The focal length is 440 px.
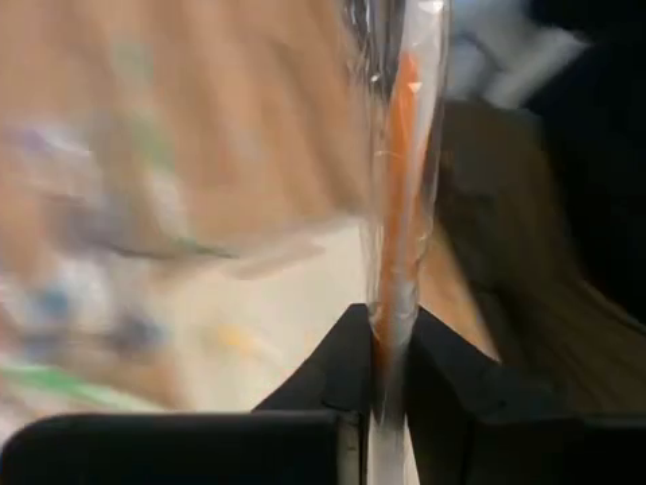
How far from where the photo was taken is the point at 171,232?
31.7 cm

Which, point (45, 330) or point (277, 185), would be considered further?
point (277, 185)

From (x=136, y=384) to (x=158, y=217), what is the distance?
11.4 centimetres

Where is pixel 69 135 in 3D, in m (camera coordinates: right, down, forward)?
(-0.189, -0.080, 0.336)

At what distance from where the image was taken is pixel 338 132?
1.233 ft

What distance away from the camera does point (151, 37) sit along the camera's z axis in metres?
0.381

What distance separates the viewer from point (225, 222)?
0.331 metres

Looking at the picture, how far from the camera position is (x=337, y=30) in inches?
16.42

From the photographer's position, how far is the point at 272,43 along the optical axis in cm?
40.0

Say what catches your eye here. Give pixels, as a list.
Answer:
- orange toothbrush [397, 202]

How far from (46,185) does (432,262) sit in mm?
291

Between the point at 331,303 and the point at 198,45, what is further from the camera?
the point at 198,45

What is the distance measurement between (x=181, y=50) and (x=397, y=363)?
0.376 m

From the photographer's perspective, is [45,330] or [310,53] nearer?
[45,330]

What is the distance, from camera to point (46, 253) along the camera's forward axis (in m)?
0.303

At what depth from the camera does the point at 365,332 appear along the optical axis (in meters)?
0.086

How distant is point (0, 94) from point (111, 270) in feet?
0.558

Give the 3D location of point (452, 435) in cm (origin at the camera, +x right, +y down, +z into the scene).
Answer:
(1.9, 2.8, 6.2)
